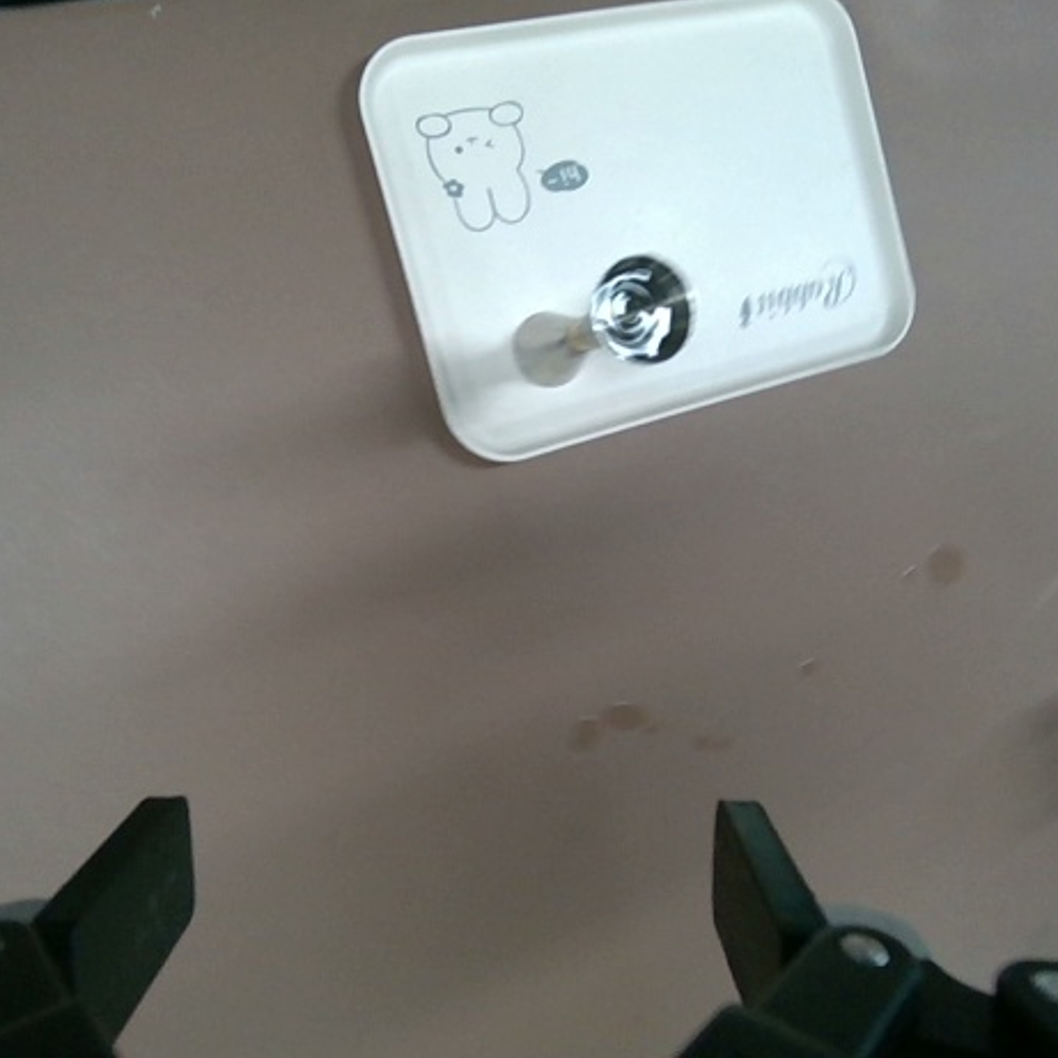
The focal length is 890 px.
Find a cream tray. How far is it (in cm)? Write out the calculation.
Pixel: (733, 143)
Edge pixels: (591, 11), (695, 406)
Span in pixels = √((695 − 591)² + (406 − 11)²) = 408 px
Real span ≈ 22.2 cm
Depth = focal length × real span ÷ span in pixels = 890 × 22.2 ÷ 408 = 48.4 cm
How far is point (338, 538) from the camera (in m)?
0.45
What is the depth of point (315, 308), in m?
0.45
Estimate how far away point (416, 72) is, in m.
0.46
